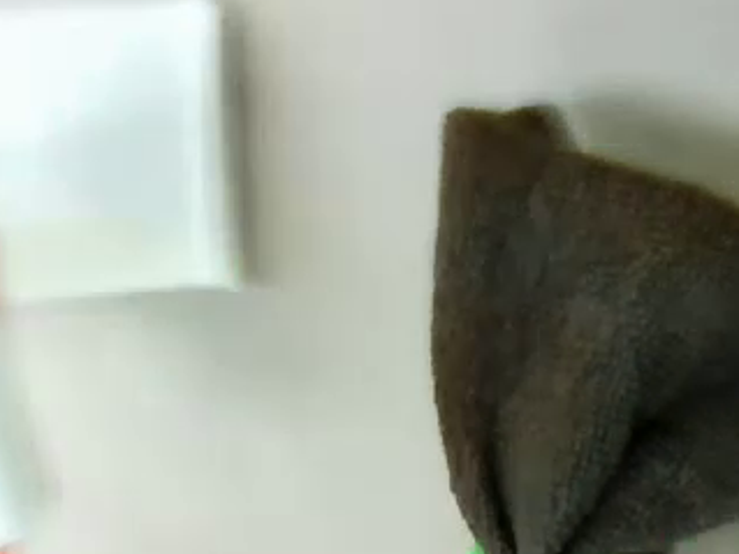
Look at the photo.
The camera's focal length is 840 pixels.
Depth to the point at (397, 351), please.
28.8 centimeters.
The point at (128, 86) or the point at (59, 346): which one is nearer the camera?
The point at (128, 86).
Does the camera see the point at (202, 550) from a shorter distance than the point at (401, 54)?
No.
